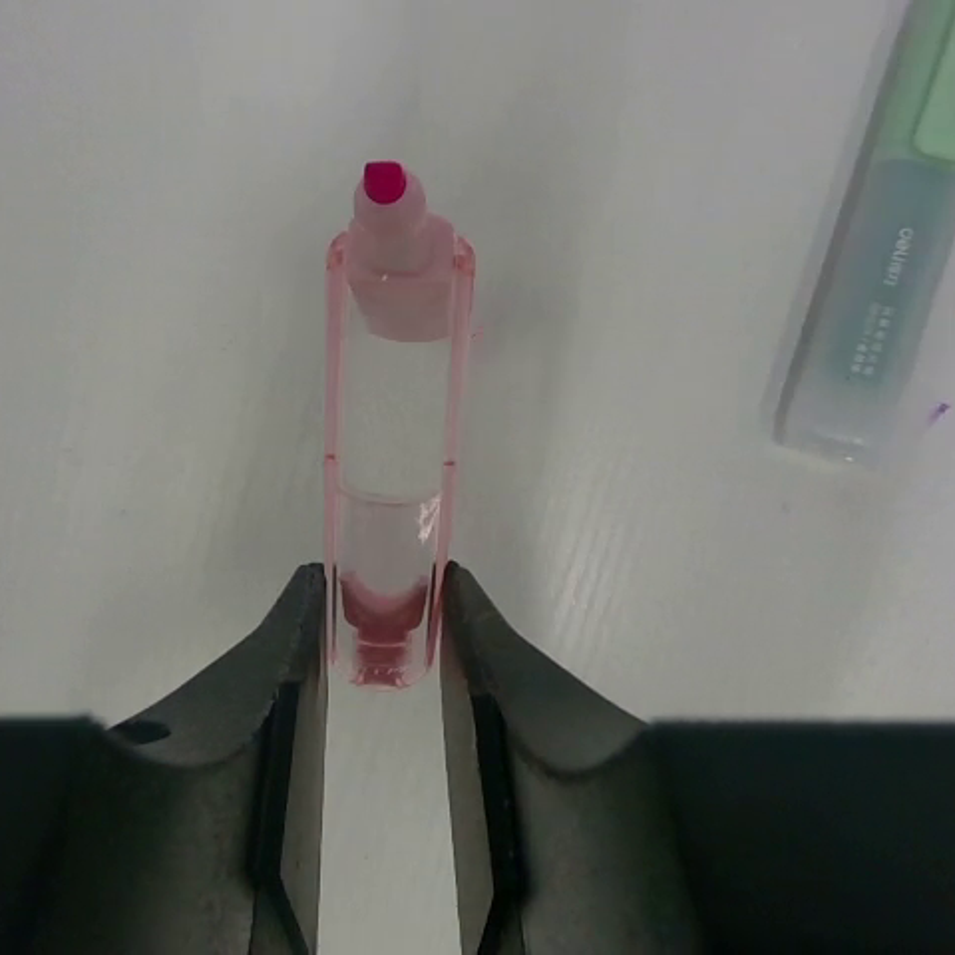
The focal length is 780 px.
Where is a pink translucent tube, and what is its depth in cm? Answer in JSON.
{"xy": [392, 398], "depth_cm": 13.7}
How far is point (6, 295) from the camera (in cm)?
22.1
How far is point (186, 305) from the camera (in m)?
0.21
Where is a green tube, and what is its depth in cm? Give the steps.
Position in the image: (876, 259)
Endpoints: (844, 203), (953, 239)
Apparent size = √((953 - 844)² + (239 - 203)²) = 115 px
Physical size ≈ 2.8 cm
Distance = focal length · physical size / apparent size = 780 · 2.8 / 115 = 19.0 cm
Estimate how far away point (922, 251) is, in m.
0.19
